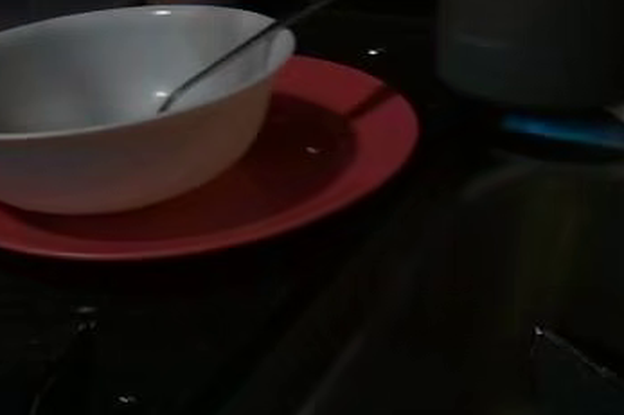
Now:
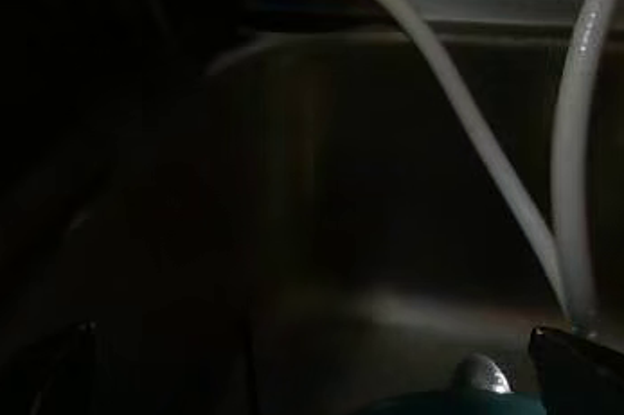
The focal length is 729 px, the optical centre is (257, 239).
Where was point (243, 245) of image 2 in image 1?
[472, 360]
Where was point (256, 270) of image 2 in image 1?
[479, 385]
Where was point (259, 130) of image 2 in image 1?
[506, 252]
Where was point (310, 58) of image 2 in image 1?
[566, 188]
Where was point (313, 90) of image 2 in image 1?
[565, 220]
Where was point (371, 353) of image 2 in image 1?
out of view
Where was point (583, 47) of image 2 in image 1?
out of view
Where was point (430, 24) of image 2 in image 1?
out of view
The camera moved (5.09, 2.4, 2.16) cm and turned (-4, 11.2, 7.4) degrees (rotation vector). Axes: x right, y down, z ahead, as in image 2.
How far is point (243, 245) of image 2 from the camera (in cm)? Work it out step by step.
In image 1: (472, 360)
Lens distortion: small
Without the rotation = (472, 360) rotated by (4, -11.2, -7.4) degrees = (333, 286)
Shift in x = 333 - 243 = 90 px
Pixels from centre = 333 - 257 = 76 px
Depth = (focal length * move right - pixels from centre * move ahead) / shift = (729 * 5.09 - 76 * 2.16) / 90 = (3710.61 - 164.16) / 90 = 3546.45 / 90 = 39.4 cm
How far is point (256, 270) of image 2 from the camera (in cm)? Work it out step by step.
In image 1: (479, 385)
Lens distortion: small
Without the rotation = (479, 385) rotated by (4, -11.2, -7.4) degrees = (342, 309)
Shift in x = 342 - 256 = 86 px
Pixels from centre = 342 - 257 = 85 px
Depth = (focal length * move right - pixels from centre * move ahead) / shift = (729 * 5.09 - 85 * 2.16) / 86 = (3710.61 - 183.6) / 86 = 3527.01 / 86 = 41.0 cm
